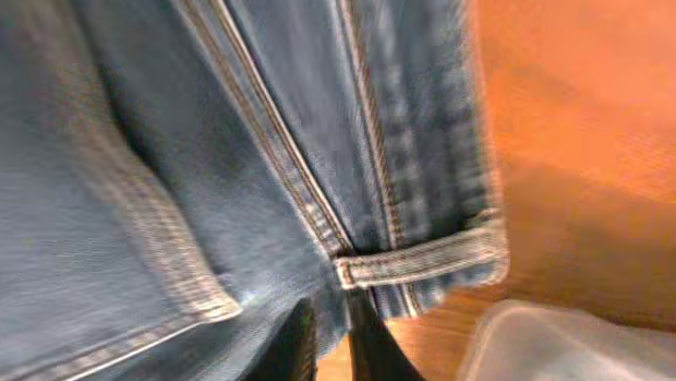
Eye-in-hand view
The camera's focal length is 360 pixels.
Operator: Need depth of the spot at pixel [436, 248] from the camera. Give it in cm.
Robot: 18.1 cm
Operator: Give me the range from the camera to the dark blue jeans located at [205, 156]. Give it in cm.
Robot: 15.5 cm
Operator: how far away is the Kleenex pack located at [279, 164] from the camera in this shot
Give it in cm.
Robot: I'd need a view that shows the Kleenex pack, and this one doesn't.
